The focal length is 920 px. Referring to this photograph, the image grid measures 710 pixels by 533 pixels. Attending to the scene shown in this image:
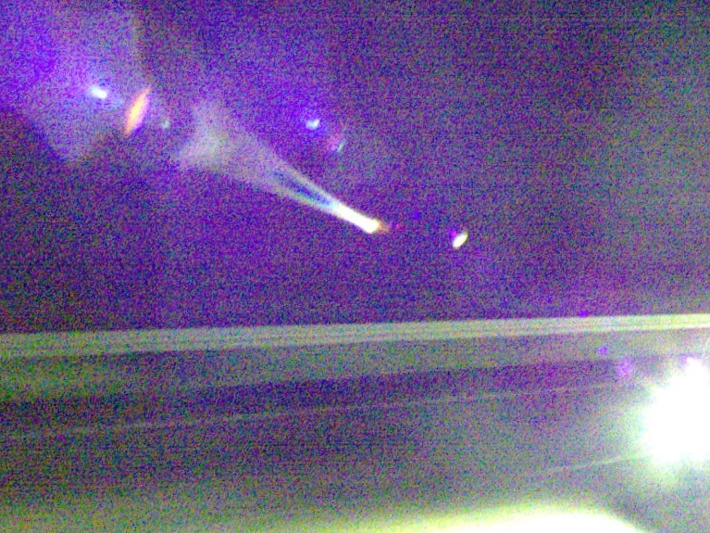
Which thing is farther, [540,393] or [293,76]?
[293,76]

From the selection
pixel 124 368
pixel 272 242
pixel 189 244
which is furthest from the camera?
pixel 189 244

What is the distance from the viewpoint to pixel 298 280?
2193cm

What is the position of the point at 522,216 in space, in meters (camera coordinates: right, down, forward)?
(3.63, -1.04, 19.70)

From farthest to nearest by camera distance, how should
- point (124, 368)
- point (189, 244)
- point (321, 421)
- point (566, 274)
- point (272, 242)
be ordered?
point (566, 274), point (189, 244), point (272, 242), point (124, 368), point (321, 421)

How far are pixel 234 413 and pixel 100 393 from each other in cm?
330

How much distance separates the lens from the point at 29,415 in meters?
10.8

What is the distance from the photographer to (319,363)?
1510 cm

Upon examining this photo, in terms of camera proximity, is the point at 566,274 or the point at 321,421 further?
the point at 566,274

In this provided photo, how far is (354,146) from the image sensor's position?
18755mm

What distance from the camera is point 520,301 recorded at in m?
19.8

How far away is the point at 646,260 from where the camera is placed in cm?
2358

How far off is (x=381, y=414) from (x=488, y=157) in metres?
9.53

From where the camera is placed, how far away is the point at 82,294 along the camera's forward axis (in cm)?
1740

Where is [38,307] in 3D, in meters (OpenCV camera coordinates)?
(-5.31, 0.67, 16.78)

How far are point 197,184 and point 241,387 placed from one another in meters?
6.67

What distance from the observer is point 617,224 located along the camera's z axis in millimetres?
21859

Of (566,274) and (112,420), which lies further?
(566,274)

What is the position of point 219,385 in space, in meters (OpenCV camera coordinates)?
(-1.91, 1.66, 13.84)

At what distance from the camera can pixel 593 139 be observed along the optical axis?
825 inches

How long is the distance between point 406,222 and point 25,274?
7065 millimetres

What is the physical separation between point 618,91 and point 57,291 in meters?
13.4

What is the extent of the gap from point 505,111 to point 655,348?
18.5ft
